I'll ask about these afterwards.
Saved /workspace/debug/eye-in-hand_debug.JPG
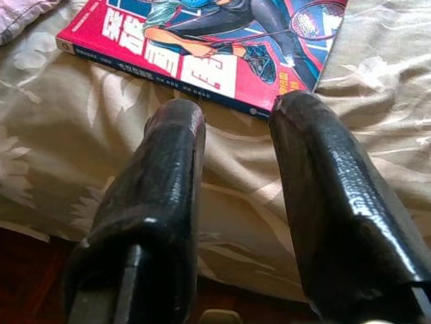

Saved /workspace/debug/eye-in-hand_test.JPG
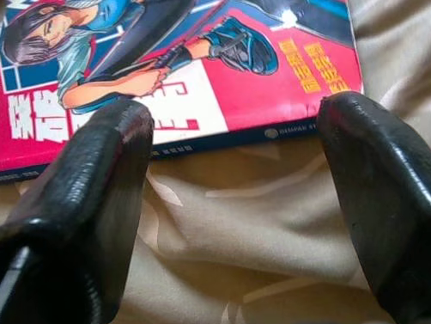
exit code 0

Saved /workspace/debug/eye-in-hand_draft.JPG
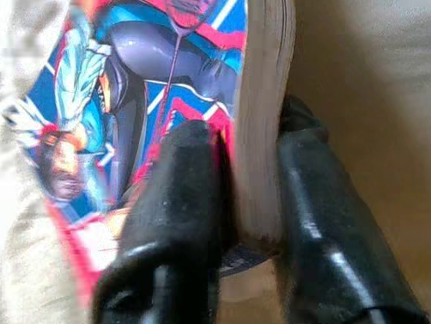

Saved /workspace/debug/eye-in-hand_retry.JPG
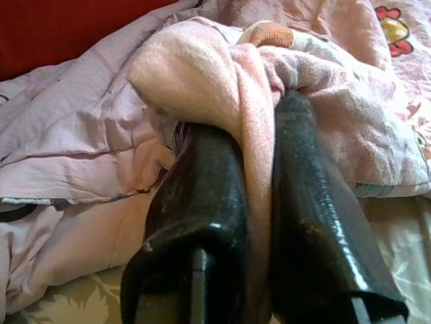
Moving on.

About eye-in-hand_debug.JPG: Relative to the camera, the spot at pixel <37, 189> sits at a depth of 29.4cm.
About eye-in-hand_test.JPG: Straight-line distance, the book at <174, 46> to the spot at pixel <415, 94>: 10.8cm.
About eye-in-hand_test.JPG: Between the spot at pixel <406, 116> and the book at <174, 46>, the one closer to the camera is the spot at pixel <406, 116>.
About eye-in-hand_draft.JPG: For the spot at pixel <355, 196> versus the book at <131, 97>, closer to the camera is the spot at pixel <355, 196>.
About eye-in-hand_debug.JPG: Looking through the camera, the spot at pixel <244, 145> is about 24.5cm away.
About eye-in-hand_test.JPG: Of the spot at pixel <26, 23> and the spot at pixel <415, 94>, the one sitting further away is the spot at pixel <26, 23>.
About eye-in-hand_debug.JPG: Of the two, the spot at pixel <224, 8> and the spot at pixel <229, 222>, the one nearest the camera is the spot at pixel <229, 222>.
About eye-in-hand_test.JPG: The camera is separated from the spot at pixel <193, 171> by 14.7cm.
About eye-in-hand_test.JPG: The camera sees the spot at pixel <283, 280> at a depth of 12.8cm.
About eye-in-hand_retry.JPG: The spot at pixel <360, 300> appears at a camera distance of 6.7cm.
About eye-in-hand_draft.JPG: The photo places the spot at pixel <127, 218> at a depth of 6.2cm.
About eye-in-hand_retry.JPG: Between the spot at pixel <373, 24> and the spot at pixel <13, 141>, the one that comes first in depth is the spot at pixel <13, 141>.
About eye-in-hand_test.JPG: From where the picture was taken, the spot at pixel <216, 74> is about 15.0cm away.
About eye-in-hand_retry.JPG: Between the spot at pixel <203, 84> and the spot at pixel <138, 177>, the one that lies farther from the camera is the spot at pixel <138, 177>.
